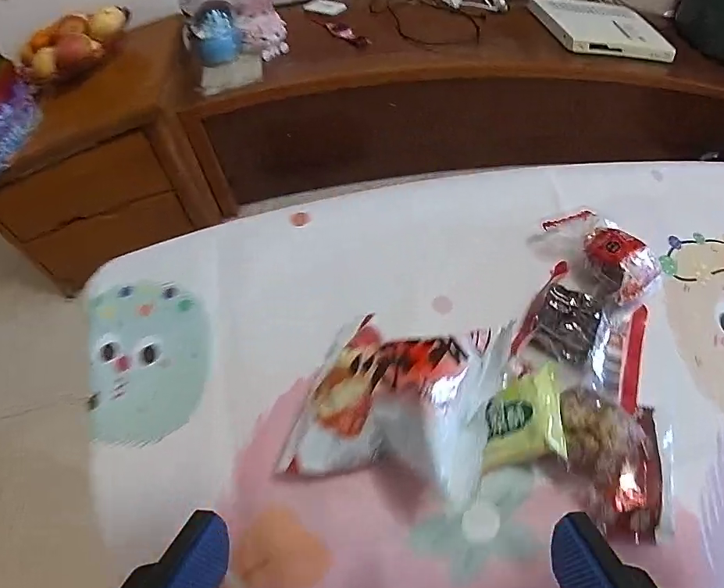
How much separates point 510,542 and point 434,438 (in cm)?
9.1

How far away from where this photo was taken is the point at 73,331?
1.06 metres

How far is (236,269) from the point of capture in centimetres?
31.1

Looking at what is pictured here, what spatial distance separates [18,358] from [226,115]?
0.82 meters

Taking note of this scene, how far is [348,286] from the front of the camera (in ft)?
0.98

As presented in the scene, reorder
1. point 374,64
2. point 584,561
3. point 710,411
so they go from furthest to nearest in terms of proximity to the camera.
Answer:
point 374,64 > point 710,411 > point 584,561

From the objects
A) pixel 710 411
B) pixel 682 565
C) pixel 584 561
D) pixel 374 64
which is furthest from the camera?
pixel 374 64

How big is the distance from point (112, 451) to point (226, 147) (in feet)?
2.89

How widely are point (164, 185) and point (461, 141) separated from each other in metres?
0.68

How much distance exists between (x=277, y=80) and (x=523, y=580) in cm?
93.9

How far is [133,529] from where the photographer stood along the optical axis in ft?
0.76

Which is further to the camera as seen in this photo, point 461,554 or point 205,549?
point 461,554

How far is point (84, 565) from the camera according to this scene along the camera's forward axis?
78.4cm

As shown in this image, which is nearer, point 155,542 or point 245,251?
point 155,542

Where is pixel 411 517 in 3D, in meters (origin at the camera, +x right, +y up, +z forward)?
(0.026, -0.115, 0.229)

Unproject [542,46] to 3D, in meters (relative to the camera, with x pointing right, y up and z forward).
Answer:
(0.394, 0.591, 0.949)

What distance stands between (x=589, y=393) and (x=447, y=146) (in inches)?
38.72

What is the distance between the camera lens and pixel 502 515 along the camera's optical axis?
0.23m

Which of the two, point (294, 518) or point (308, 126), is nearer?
point (294, 518)

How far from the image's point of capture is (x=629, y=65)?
93.5cm

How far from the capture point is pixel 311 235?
320mm

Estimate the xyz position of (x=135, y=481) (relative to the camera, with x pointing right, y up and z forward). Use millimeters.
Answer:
(-136, -104, 246)

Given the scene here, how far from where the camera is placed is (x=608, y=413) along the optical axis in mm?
219
